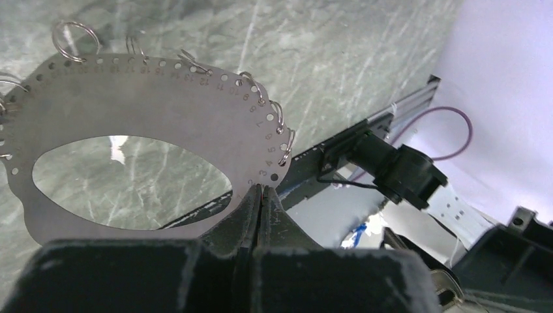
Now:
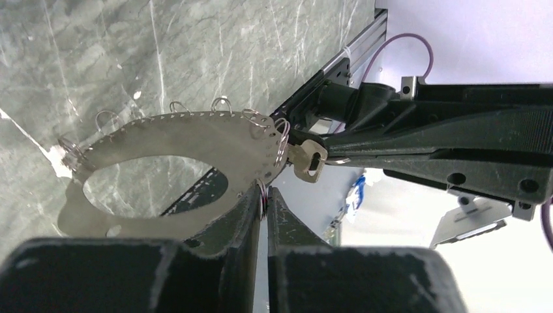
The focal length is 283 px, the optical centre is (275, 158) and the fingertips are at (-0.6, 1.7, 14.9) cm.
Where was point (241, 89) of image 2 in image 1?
[294, 119]
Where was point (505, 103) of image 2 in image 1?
out of view
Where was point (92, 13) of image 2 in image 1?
[201, 22]
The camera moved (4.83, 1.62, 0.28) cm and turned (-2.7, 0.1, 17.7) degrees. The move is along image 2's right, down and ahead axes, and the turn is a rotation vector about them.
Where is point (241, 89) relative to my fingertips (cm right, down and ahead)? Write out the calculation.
Match in image 1: (294, 119)
Lens distortion: small
With the camera's turn undone = (294, 119) rotated by (2.7, -0.1, -17.7) degrees = (279, 102)
Shift in x = 279 - 241 = 38 px
Pixels from centre = 279 - 275 = 4 px
Depth = (focal length * move right - pixels from centre * move ahead) / shift = (283 * 4.83 - 4 * 0.28) / 38 = (1366.89 - 1.12) / 38 = 1365.77 / 38 = 35.9 cm
Right of the camera = (x - centre x) * depth / focal length = (241 - 275) * 35.9 / 283 = -4.3 cm
Down from the camera = (y - centre y) * depth / focal length = (89 - 158) * 35.9 / 283 = -8.8 cm
Offset = (right, down, depth) - fingertips = (-4.3, -8.8, 35.9) - (-0.6, 1.7, 14.9) = (-3.7, -10.5, 21.0) cm
Is that point where the fingertips would close? no
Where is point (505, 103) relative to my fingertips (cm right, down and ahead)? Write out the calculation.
Match in image 1: out of view, so can't triangulate
Depth by eye ≈ 16.1 cm
Right of the camera ≈ 13.3 cm
Down from the camera ≈ -3.2 cm
Offset = (right, down, depth) - fingertips = (13.3, -3.2, 16.1) - (-0.6, 1.7, 14.9) = (13.9, -4.9, 1.2) cm
Is that point where the fingertips would close? no
